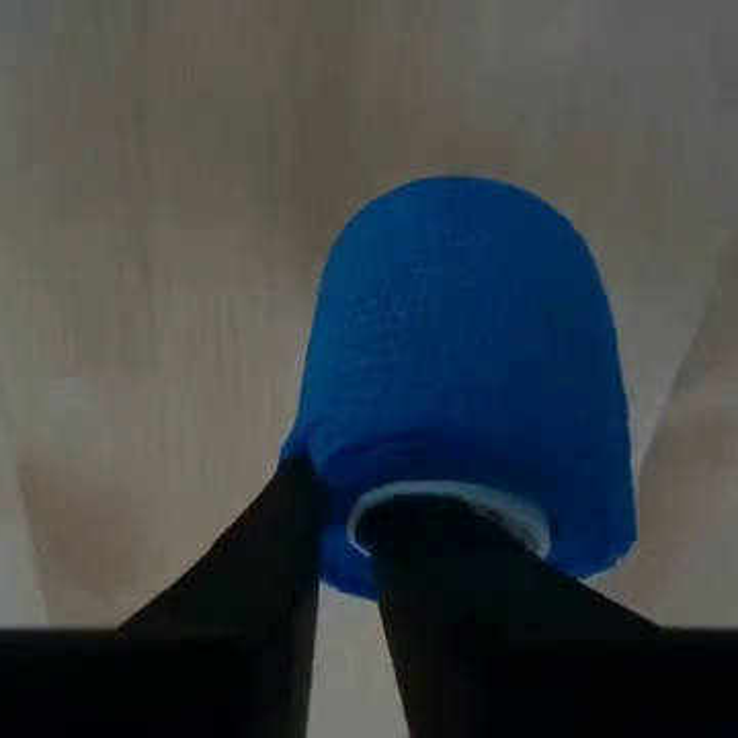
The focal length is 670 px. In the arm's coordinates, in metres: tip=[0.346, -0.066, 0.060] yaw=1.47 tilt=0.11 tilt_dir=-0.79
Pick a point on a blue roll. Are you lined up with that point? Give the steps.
Blue roll: at (464, 390)
Spot straight below the gripper: (344, 490)
Offset right in the image ≈ 0.014 m
Offset up in the image ≈ 0.026 m
Image right, in the arm's axes = (cos(yaw), sin(yaw)) = (cos(1.47), sin(1.47)) = (0.101, 0.995)
Image up, in the arm's axes = (-sin(yaw), cos(yaw)) = (-0.995, 0.101)
Move = offset right × image right + offset up × image up = 0.014 × (0.101, 0.995) + 0.026 × (-0.995, 0.101) = (-0.024, 0.017) m
Goal = tip + move = (0.346, -0.066) + (-0.024, 0.017) = (0.322, -0.049) m
Distance to move = √((-0.024)² + 0.017²) = 0.029 m
Lined up (within 0.02 m)? 0.029 ≥ 0.02, so no
